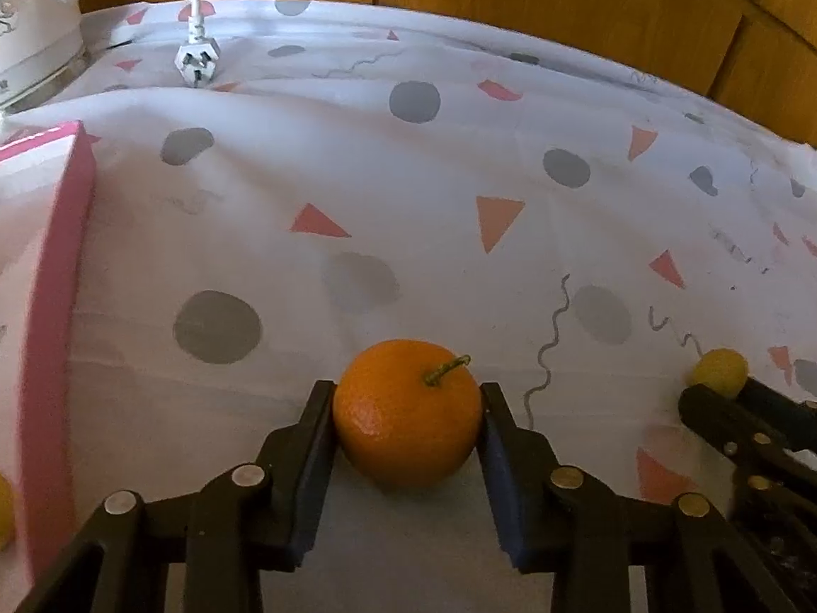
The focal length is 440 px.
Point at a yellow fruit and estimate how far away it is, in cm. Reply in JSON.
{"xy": [720, 370], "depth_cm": 14.0}
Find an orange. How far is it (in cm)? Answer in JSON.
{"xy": [404, 410], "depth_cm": 9.4}
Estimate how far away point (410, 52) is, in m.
0.312
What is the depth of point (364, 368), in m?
0.104
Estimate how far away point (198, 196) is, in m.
0.177
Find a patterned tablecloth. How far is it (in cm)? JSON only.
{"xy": [409, 208], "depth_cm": 19.4}
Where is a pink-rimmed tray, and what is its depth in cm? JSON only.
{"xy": [61, 293], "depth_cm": 12.3}
